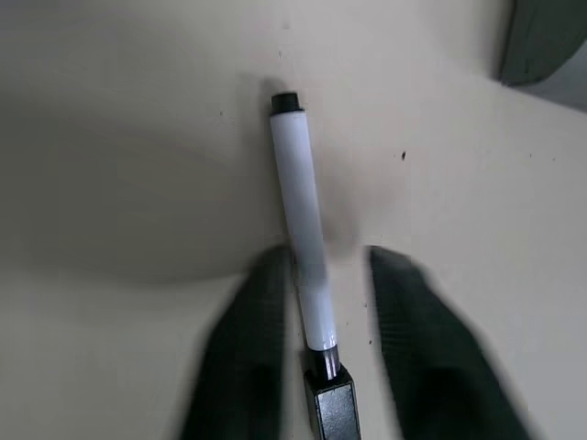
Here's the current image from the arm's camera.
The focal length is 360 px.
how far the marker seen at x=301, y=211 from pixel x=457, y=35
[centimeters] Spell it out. Seven centimetres.
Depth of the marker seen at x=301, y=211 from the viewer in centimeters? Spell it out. Nine centimetres.
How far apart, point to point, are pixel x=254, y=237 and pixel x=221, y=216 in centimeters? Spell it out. One centimetre.
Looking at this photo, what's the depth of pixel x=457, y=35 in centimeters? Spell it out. Eleven centimetres.
